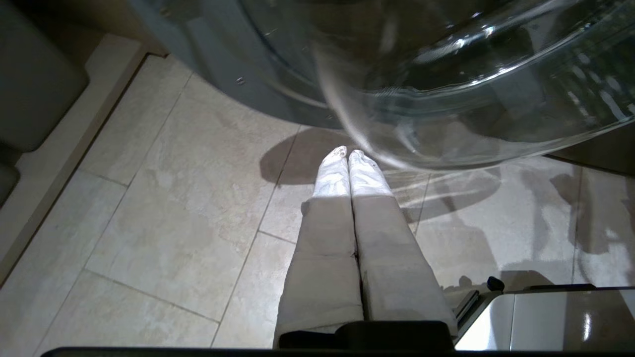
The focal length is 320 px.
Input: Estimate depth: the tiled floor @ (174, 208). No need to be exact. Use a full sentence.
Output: The camera sees the tiled floor @ (174, 208) at a depth of 79 cm.
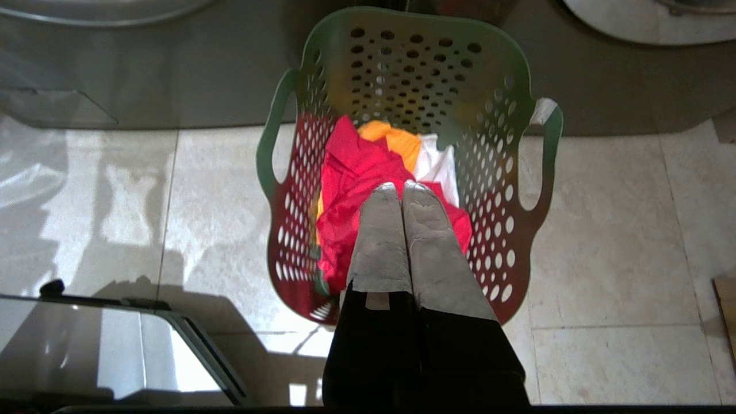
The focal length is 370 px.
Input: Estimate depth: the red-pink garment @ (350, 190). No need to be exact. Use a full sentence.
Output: The camera sees the red-pink garment @ (350, 190) at a depth of 60 cm.
